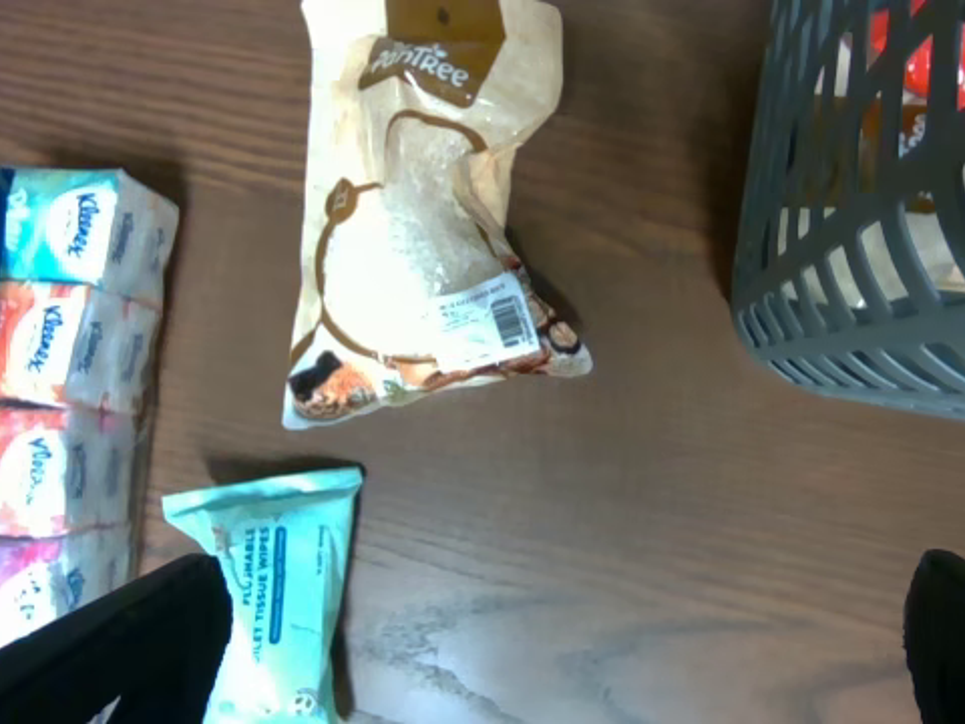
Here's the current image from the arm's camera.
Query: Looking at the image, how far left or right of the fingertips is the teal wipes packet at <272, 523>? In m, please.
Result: left 0.120 m
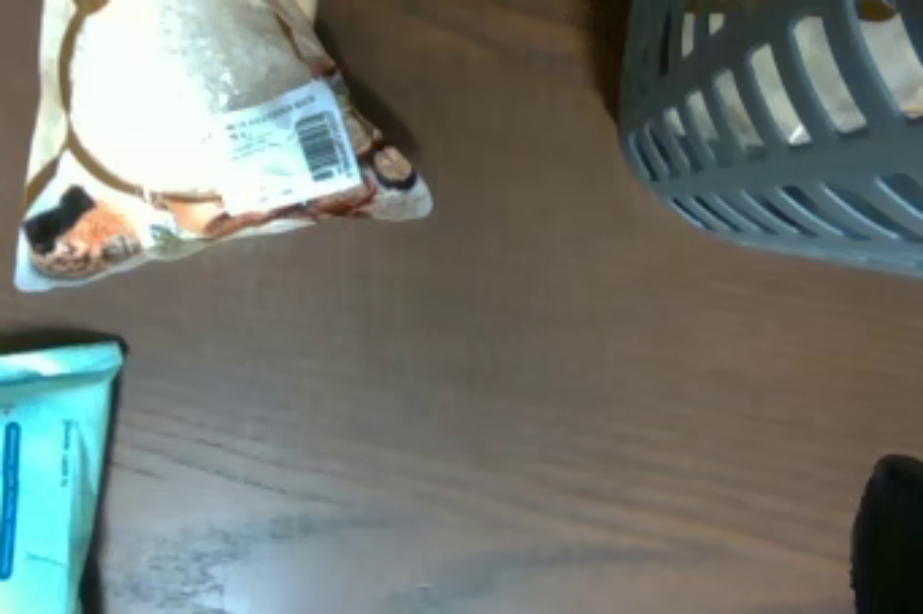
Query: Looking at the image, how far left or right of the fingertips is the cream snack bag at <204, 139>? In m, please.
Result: left 0.055 m
